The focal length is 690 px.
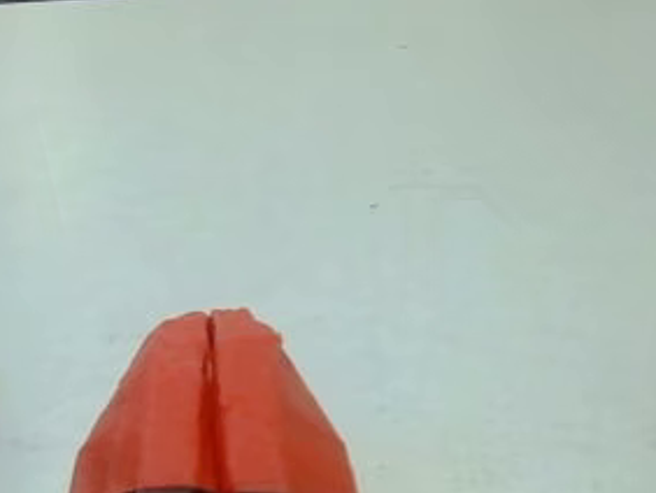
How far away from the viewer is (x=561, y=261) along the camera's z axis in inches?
9.68

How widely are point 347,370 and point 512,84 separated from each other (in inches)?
10.13

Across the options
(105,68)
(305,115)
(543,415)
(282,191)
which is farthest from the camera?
(105,68)

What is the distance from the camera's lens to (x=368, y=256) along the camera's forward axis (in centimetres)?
24.8

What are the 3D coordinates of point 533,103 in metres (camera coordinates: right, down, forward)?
(0.097, -0.066, 0.379)

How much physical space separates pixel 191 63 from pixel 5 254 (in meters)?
0.242

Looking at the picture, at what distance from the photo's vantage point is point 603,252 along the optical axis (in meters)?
0.251

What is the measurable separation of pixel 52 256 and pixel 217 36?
307 mm

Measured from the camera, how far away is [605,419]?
0.178 m

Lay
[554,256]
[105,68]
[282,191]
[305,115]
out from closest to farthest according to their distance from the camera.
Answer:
[554,256] < [282,191] < [305,115] < [105,68]

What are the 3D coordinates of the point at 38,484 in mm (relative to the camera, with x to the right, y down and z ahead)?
(-68, 55, 150)

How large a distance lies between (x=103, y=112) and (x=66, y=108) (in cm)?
2.4

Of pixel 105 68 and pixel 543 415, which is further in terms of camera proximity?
pixel 105 68

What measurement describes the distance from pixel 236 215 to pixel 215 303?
0.062 metres

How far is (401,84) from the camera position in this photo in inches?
16.03

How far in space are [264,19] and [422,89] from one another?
0.648 feet

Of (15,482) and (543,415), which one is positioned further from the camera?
(543,415)

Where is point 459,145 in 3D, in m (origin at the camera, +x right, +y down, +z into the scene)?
(0.055, -0.042, 0.333)

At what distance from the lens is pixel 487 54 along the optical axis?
45.2cm

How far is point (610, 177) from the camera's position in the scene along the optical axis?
30.4 cm

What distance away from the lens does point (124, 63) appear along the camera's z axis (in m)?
0.462

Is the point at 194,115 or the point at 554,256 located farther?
the point at 194,115

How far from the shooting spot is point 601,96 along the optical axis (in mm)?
387
